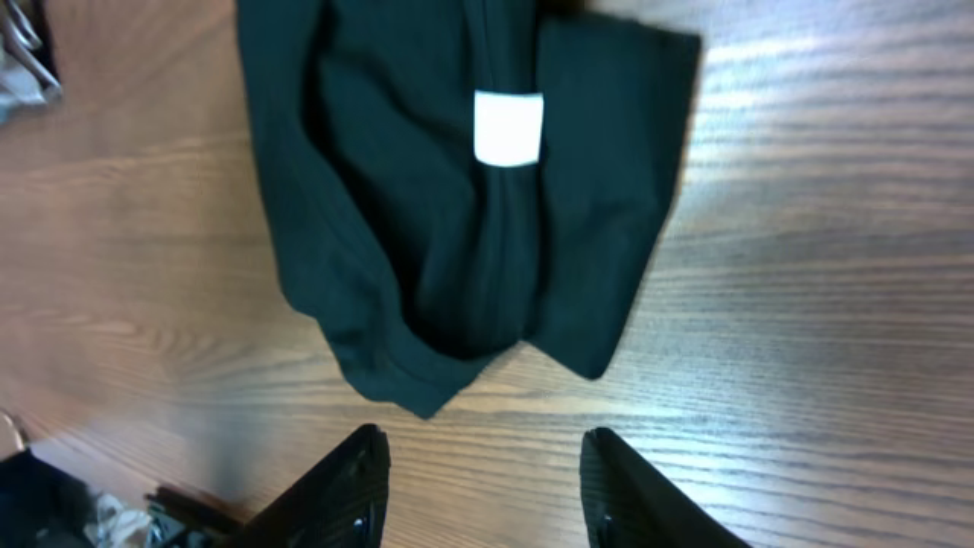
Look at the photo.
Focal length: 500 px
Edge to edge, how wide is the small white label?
around 1.0 inches

